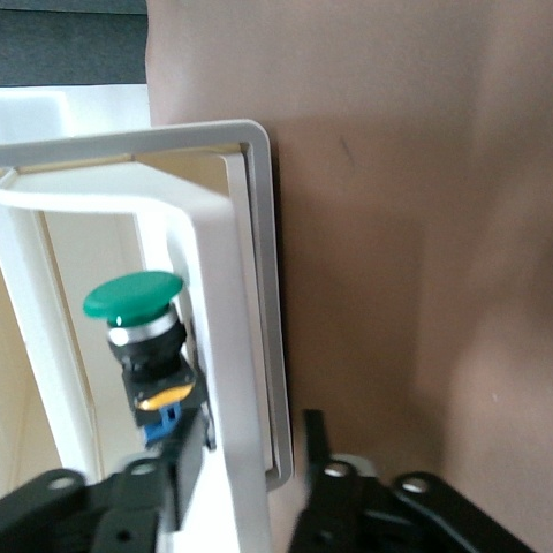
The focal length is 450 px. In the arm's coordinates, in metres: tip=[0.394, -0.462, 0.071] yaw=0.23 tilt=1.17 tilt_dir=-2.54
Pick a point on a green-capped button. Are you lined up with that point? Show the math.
Green-capped button: at (131, 300)
Going straight down, the gripper lands at: (249, 450)
Offset right in the image ≈ -0.042 m
Offset up in the image ≈ 0.050 m
Image right, in the arm's axes = (cos(yaw), sin(yaw)) = (cos(0.23), sin(0.23)) = (0.974, 0.228)
Image up, in the arm's axes = (-sin(yaw), cos(yaw)) = (-0.228, 0.974)
Move = offset right × image right + offset up × image up = -0.042 × (0.974, 0.228) + 0.050 × (-0.228, 0.974) = (-0.052, 0.039) m
Target = tip + move = (0.394, -0.462) + (-0.052, 0.039) = (0.342, -0.423) m
Distance to move = √((-0.052)² + 0.039²) = 0.065 m
Lined up (within 0.02 m)? 0.065 ≥ 0.02, so no
